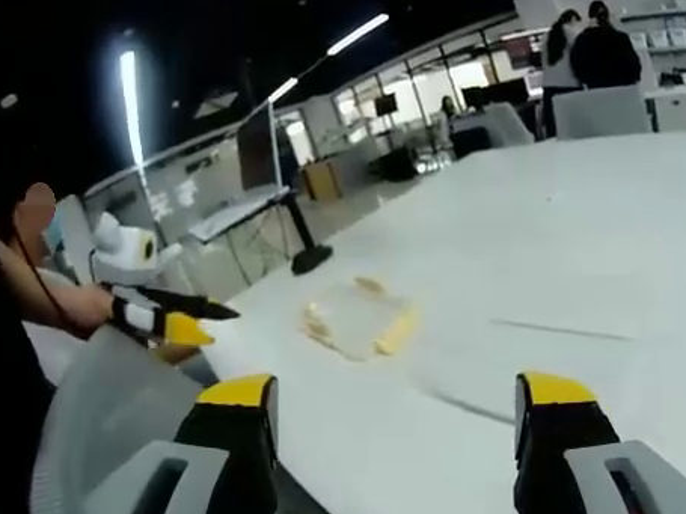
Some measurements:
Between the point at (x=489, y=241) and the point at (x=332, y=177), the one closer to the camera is the point at (x=489, y=241).
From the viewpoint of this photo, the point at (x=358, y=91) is 5.33 m away.
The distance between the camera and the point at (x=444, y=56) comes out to 4.45 m.
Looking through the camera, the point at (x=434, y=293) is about 0.41 m away.
